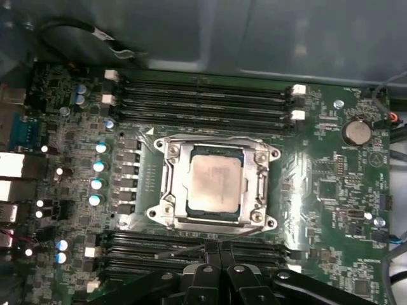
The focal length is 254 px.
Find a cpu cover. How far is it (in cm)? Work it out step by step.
Location: (256, 166)
Endpoints: (162, 181), (266, 187)
Apparent size = sqrt((266 - 162)^2 + (187 - 181)^2) = 104 px
Real size ≈ 8.2 cm
Distance = focal length * real size / apparent size = 254 * 8.2 / 104 = 20.0 cm
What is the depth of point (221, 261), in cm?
12.7
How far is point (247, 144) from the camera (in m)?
0.204
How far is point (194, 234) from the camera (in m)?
0.198
